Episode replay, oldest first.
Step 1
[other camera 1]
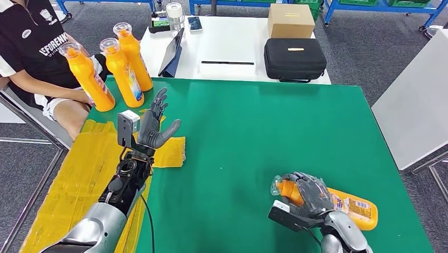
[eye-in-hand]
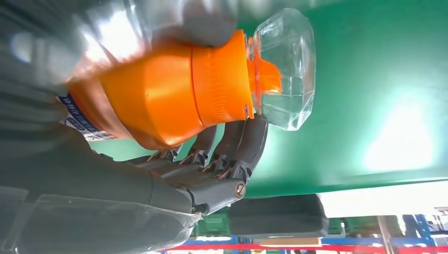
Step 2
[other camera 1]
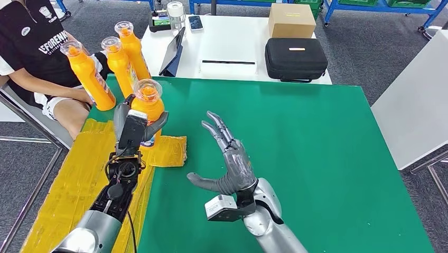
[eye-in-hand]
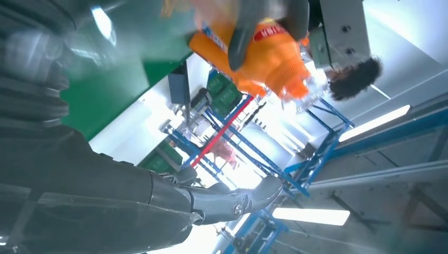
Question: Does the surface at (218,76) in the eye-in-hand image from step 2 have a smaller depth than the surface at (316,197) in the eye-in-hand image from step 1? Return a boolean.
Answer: false

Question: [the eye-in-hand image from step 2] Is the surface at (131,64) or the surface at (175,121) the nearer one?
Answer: the surface at (131,64)

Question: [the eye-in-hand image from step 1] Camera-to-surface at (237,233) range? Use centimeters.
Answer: 65.9 cm

